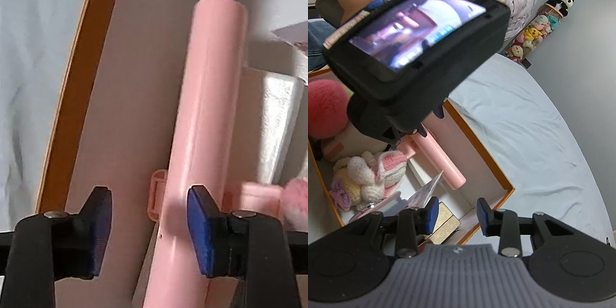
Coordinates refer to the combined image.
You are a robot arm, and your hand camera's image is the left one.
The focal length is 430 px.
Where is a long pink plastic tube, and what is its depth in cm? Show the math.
Pixel: (210, 113)
Edges: (171, 153), (228, 163)
Span in pixels = √((228 - 171)² + (163 - 153)²) = 58 px
Physical span ≈ 2.6 cm
Distance = focal length · physical span / span in pixels = 430 · 2.6 / 58 = 19.3 cm
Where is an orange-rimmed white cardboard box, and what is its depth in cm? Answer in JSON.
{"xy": [93, 10], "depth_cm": 19.0}
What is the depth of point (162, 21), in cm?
23.0
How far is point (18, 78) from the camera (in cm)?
40.2
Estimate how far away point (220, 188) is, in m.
0.189
